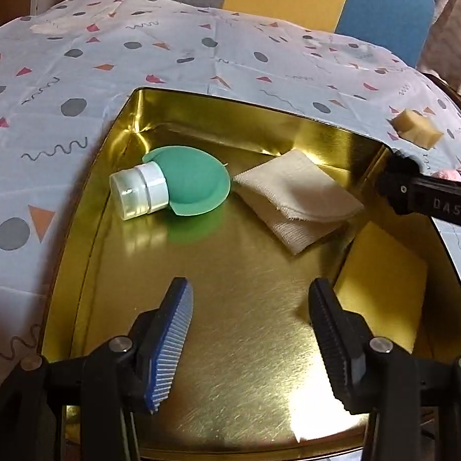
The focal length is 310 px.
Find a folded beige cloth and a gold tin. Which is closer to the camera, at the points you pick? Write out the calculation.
Folded beige cloth: pixel (297, 199), depth ≈ 24.8 cm
Gold tin: pixel (90, 214), depth ≈ 18.0 cm
Comparison: 18.0 < 24.8
Answer: gold tin
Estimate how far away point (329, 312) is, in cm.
9.3
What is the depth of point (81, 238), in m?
0.162
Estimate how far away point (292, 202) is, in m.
0.239
